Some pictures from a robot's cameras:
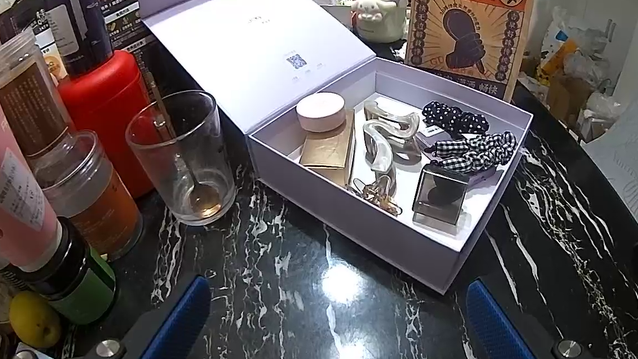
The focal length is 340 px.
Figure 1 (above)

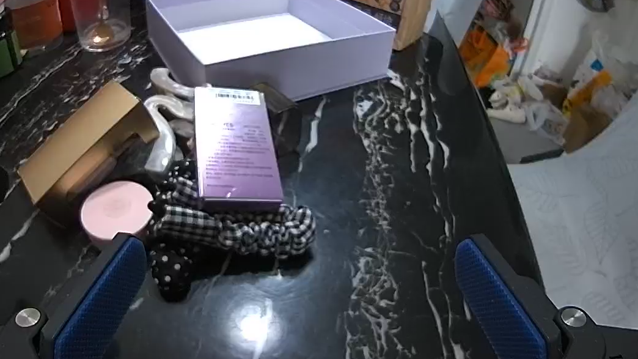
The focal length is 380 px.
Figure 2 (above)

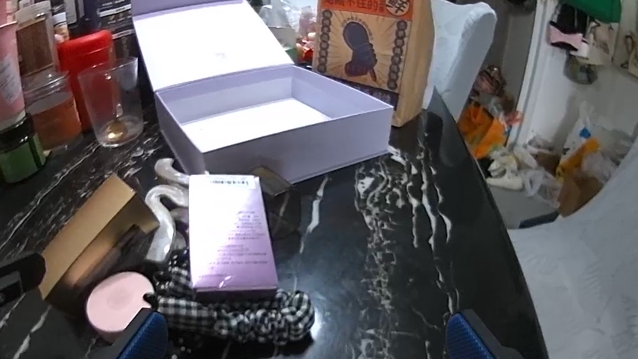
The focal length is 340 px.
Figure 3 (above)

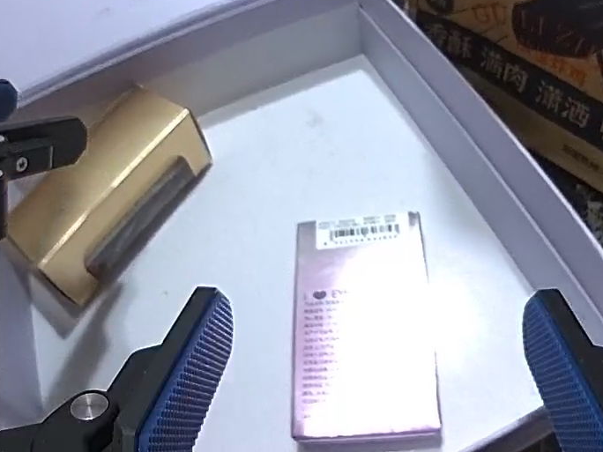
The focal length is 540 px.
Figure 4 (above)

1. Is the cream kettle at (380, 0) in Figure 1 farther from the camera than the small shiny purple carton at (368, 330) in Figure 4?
Yes.
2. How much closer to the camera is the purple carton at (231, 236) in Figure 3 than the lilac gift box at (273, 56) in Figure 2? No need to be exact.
12 centimetres.
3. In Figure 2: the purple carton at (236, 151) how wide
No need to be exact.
Roughly 5 centimetres.
